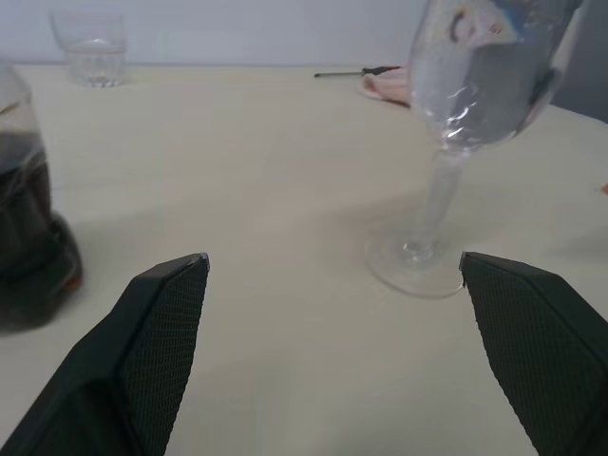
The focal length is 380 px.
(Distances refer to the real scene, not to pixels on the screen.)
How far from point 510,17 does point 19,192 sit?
0.723 ft

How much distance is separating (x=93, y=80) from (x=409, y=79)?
446 mm

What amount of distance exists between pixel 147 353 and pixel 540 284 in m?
0.07

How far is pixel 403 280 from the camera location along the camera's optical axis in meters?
0.23

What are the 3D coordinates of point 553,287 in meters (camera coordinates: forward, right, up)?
(0.072, 0.049, -0.011)

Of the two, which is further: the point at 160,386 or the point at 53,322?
the point at 53,322

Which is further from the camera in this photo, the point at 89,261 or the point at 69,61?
the point at 69,61

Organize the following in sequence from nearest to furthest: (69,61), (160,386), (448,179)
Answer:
1. (160,386)
2. (448,179)
3. (69,61)

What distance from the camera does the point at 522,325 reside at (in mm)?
75

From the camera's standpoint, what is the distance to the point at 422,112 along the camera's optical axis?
18.9 centimetres

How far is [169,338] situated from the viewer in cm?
7.3

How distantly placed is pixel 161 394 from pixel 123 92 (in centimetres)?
50.0

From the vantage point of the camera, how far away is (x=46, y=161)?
0.566ft

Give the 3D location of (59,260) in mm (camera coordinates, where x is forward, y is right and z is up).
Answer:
(181, -120, -15)

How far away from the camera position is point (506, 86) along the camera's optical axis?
167mm

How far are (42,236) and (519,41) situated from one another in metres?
0.23

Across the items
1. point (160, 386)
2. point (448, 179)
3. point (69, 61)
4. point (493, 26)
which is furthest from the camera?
point (69, 61)

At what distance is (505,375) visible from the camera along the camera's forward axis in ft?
0.27

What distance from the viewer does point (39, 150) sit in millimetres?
166

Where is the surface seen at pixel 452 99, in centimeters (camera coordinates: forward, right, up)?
(17.7, 7.2, 6.3)

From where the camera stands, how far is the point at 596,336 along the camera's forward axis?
6.0 centimetres

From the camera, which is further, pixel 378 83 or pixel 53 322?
pixel 378 83
